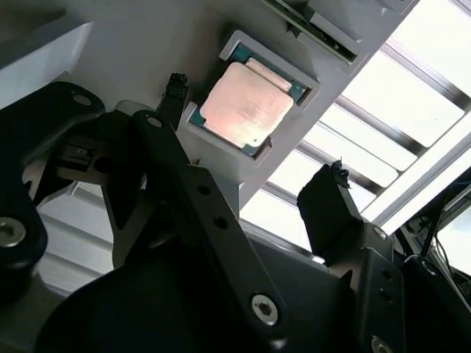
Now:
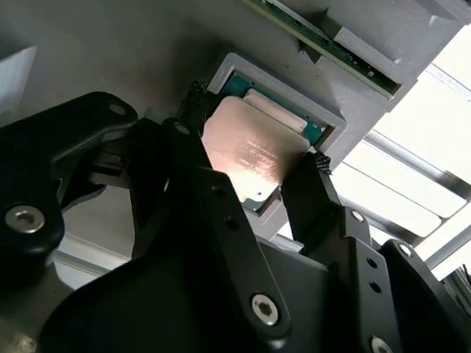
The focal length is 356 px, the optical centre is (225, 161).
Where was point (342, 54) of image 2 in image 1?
[316, 32]
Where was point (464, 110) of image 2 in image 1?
[411, 82]
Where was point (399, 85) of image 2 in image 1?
[356, 55]
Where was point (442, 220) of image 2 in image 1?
[399, 173]
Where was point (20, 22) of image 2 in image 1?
[82, 3]
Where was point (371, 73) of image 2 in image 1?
[337, 46]
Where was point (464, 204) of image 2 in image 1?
[415, 159]
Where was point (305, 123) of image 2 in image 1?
[290, 85]
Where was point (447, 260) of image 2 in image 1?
[404, 209]
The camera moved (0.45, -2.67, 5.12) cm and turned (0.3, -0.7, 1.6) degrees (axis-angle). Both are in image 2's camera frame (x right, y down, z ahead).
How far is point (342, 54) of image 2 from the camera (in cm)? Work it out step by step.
Same point in image 1: (316, 32)
Lens distortion: small
With the camera's turn undone = (316, 32) rotated by (-0.3, 0.7, -1.6) degrees = (317, 31)
Shift in x = 317 - 342 = -25 px
Pixels from centre = 317 - 225 = 92 px
Depth = (focal length * move right - pixels from centre * move ahead) / shift = (356 * 0.45 - 92 * 5.12) / (-25) = (160.2 - 471.04) / (-25) = -310.84 / (-25) = 12.4 cm
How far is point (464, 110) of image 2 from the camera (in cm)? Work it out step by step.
Same point in image 1: (411, 82)
Lens distortion: small
With the camera's turn undone = (411, 82) rotated by (-0.3, 0.7, -1.6) degrees = (414, 78)
Shift in x = 414 - 464 = -50 px
Pixels from centre = 414 - 225 = 189 px
Depth = (focal length * move right - pixels from centre * move ahead) / shift = (356 * 0.45 - 189 * 5.12) / (-50) = (160.2 - 967.68) / (-50) = -807.48 / (-50) = 16.1 cm
